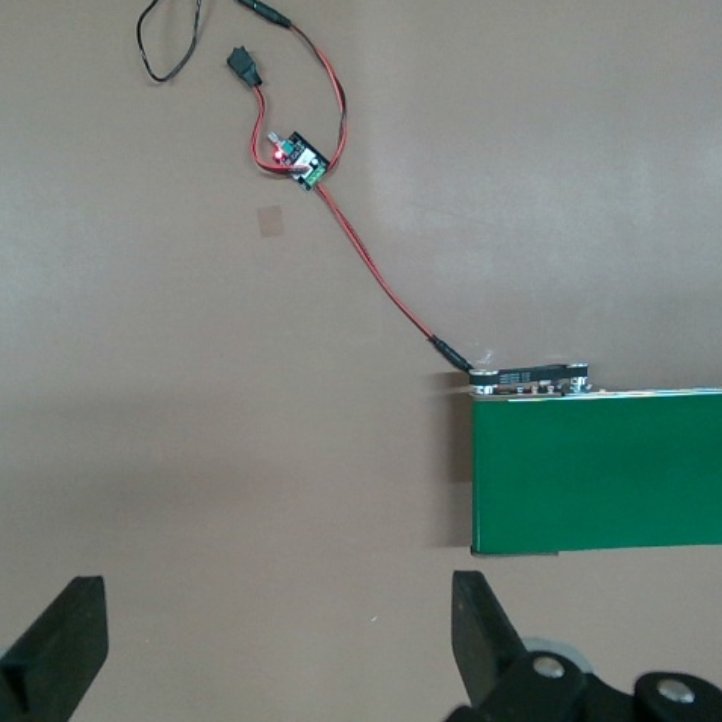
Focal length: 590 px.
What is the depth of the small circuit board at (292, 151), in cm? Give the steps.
Real span ≈ 6.4 cm
Edge pixels: (274, 133), (320, 179)
Apparent span = sqrt((320 - 274)^2 + (179 - 133)^2) = 65 px
Depth = focal length * real span / apparent span = 590 * 6.4 / 65 = 58.1 cm
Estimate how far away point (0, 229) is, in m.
0.587
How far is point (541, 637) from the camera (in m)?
0.644
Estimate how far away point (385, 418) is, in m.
0.612
